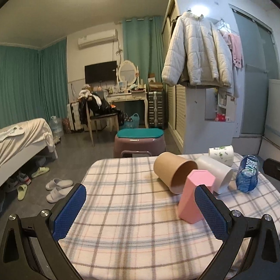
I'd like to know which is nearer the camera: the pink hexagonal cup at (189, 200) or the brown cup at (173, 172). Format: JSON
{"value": "pink hexagonal cup"}
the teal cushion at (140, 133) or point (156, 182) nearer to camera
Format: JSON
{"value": "point (156, 182)"}
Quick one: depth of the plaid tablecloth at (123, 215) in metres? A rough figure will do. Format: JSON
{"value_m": 0.24}
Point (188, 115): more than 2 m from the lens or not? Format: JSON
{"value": false}
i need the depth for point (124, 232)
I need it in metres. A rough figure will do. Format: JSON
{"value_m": 0.20}
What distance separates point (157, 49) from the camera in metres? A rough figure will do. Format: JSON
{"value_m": 2.25}
